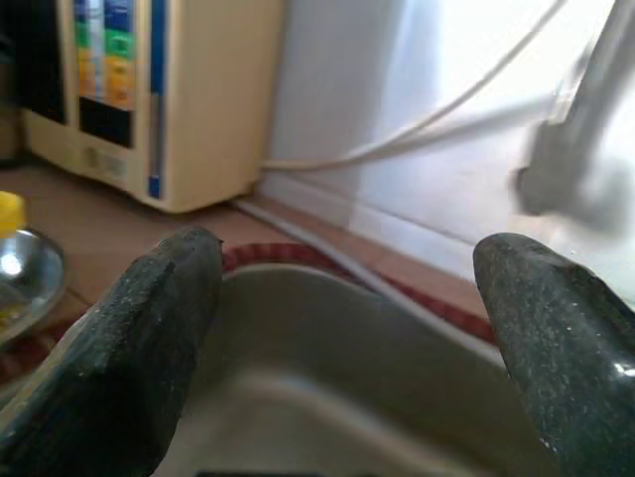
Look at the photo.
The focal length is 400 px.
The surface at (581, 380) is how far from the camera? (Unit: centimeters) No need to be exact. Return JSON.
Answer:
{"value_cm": 6}
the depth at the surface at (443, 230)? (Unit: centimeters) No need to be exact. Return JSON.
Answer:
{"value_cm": 40}
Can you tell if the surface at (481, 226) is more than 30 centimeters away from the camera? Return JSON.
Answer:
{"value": true}
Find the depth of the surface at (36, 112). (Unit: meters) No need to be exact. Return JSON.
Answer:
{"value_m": 0.39}
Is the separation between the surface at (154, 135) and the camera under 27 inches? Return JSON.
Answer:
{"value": true}
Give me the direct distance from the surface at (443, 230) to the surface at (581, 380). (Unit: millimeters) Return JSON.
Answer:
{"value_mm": 347}
